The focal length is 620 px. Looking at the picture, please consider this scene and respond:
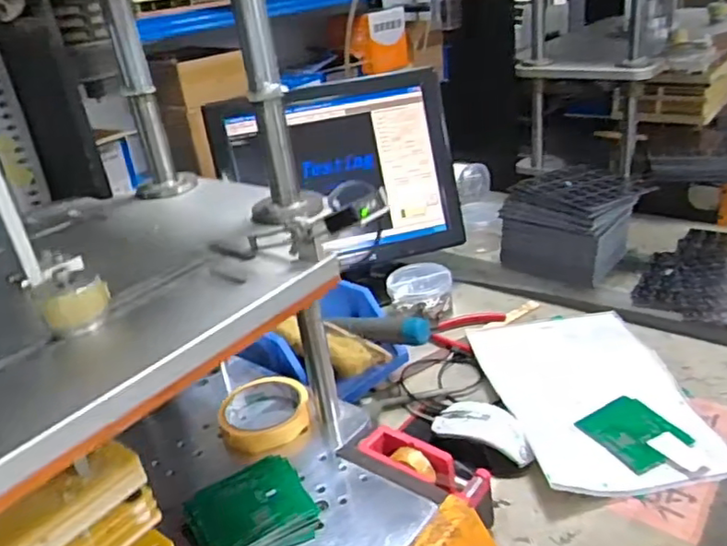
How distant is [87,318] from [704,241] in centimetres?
98.1

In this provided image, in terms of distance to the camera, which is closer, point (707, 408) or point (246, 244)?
point (246, 244)

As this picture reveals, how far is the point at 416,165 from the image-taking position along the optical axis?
3.104ft

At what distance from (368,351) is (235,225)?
0.25 meters

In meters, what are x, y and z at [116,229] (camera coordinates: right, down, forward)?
(-0.218, -0.039, 0.554)

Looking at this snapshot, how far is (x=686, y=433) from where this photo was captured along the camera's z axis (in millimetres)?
638

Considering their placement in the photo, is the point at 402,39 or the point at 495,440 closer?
the point at 495,440

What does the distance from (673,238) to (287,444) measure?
76.6cm

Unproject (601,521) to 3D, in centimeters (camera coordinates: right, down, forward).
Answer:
(22.1, 23.0, 56.5)

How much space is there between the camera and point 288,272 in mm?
430

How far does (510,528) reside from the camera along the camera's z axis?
57.5 cm

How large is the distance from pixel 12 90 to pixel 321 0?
5.004 feet

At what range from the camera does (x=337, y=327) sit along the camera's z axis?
2.457ft

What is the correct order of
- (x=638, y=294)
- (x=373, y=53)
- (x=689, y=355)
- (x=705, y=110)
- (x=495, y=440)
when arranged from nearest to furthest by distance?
(x=495, y=440), (x=689, y=355), (x=638, y=294), (x=705, y=110), (x=373, y=53)

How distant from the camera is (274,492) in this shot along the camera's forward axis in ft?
1.73

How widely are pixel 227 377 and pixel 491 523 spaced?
346mm

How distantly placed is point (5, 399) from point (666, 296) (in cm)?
81.3

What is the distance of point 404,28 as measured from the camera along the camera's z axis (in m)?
2.44

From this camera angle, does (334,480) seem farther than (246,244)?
Yes

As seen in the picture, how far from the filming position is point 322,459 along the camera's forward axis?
587 millimetres

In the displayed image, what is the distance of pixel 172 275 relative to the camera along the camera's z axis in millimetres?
457

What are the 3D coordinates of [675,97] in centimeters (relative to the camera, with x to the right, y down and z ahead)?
(61.1, -34.4, 118.7)

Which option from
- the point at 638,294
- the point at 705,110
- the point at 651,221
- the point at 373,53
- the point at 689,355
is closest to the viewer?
the point at 689,355
